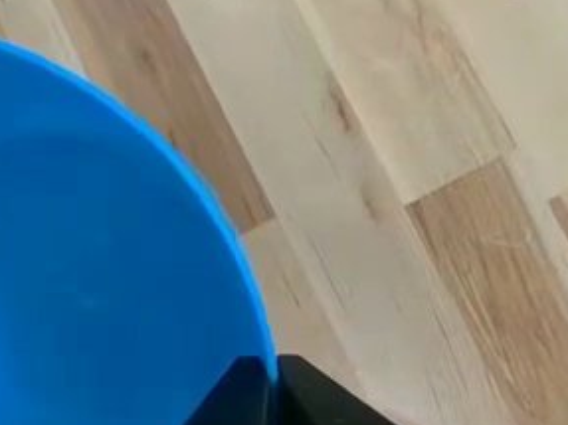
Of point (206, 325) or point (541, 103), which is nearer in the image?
point (206, 325)

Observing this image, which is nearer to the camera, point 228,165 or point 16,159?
point 16,159

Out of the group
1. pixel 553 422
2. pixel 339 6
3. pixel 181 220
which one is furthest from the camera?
pixel 339 6

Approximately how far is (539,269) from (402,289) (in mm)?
48

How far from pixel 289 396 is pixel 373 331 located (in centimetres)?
16.3

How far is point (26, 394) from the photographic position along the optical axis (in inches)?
5.26

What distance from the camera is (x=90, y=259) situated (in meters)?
0.13

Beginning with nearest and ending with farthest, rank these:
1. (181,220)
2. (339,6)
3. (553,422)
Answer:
(181,220), (553,422), (339,6)

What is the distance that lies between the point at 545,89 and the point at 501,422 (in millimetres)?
120

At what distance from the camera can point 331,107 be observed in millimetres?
253

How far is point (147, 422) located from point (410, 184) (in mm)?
149

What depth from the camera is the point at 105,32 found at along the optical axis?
0.27 m

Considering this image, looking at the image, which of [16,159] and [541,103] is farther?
[541,103]

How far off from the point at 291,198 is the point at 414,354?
0.247 ft

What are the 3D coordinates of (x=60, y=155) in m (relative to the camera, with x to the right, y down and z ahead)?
(-0.045, -0.011, 0.126)

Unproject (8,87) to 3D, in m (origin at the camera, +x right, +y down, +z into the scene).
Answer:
(-0.049, -0.022, 0.113)

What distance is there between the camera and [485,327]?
0.24 m

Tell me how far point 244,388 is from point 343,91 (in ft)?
0.60

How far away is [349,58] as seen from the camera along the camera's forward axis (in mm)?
253

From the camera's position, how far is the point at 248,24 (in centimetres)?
26.0

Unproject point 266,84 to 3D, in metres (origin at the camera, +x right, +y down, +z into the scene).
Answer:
(-0.008, -0.050, 0.257)

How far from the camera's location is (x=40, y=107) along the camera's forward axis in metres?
0.12

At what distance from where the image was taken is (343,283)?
24.8 centimetres
